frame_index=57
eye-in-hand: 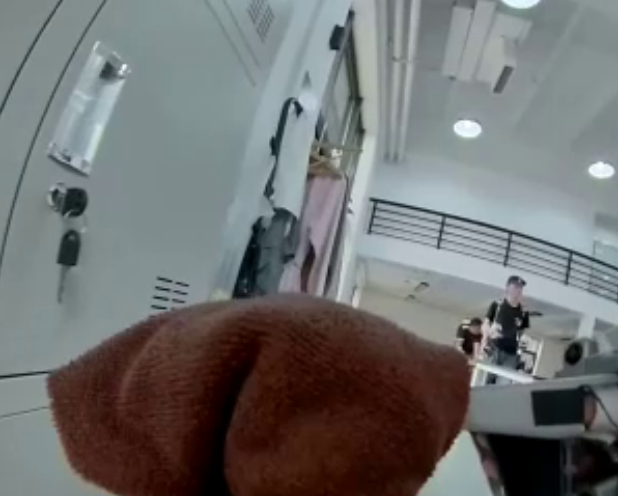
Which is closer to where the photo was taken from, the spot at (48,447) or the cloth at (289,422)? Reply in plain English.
Closer: the cloth at (289,422)
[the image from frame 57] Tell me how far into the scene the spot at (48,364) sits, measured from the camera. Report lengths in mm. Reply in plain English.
199mm from the camera.
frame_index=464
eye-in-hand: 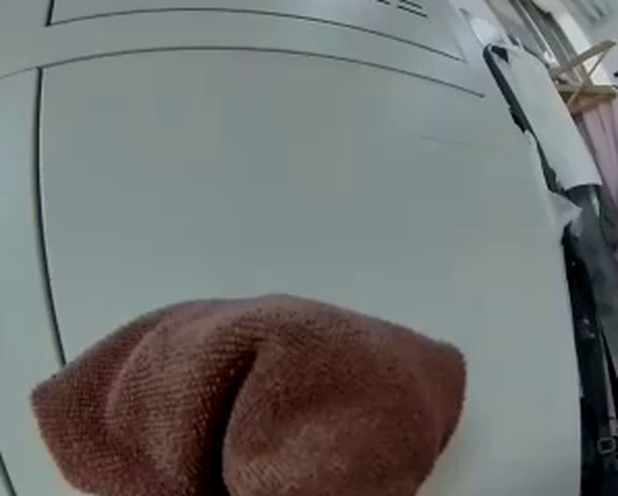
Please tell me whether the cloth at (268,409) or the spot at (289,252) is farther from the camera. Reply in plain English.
The spot at (289,252) is farther.
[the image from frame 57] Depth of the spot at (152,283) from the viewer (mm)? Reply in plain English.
It's about 326mm away.
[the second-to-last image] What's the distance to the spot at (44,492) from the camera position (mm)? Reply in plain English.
It's 172mm away.
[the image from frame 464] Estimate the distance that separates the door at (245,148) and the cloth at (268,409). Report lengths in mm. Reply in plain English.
102mm
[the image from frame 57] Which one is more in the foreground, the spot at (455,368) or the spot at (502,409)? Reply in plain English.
The spot at (455,368) is nearer.
